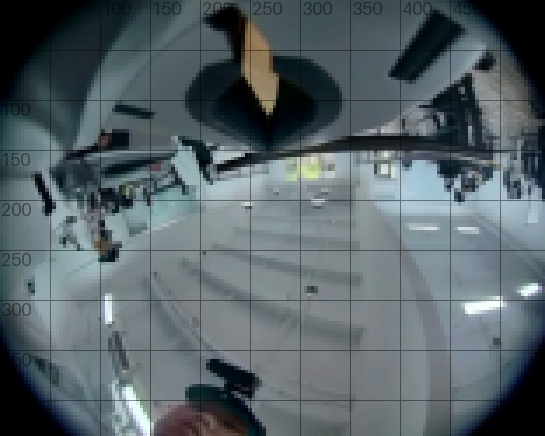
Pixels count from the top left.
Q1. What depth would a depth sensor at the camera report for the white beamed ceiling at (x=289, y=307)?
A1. 2.21 m

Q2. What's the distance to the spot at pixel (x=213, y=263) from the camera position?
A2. 3.90 m

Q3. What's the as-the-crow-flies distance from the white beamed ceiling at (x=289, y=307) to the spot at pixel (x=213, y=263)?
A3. 2.86 m

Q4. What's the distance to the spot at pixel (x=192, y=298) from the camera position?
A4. 2.45 m

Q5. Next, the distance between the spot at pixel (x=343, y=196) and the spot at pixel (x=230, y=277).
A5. 5.54 m

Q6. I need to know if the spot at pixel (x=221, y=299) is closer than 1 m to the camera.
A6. no

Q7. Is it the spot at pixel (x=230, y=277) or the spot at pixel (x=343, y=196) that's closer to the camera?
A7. the spot at pixel (x=230, y=277)

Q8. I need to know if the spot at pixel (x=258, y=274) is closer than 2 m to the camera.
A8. no

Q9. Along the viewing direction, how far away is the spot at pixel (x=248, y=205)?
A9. 5.18 m

